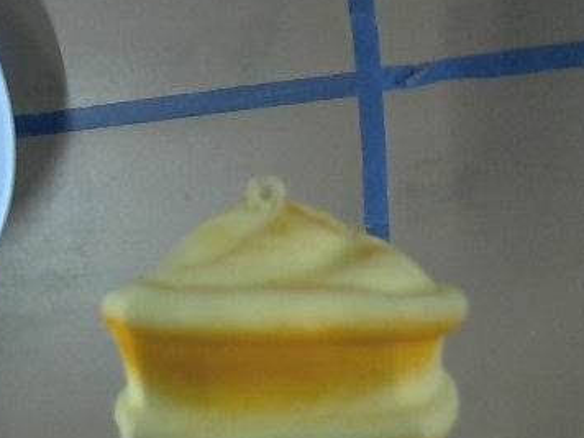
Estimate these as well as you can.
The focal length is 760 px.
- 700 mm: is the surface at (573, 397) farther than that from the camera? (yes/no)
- No.
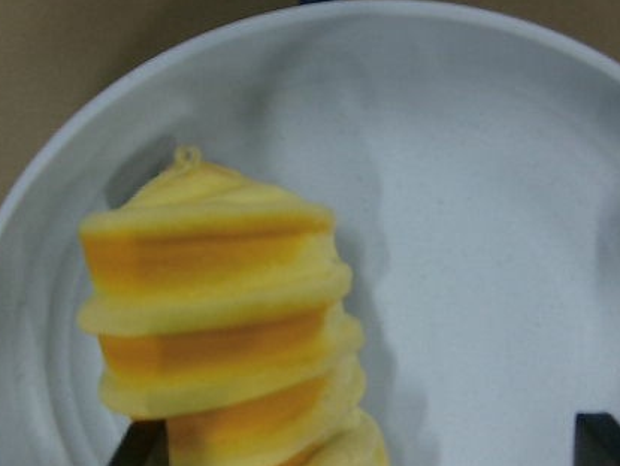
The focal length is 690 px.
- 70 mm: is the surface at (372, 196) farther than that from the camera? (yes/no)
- Yes.
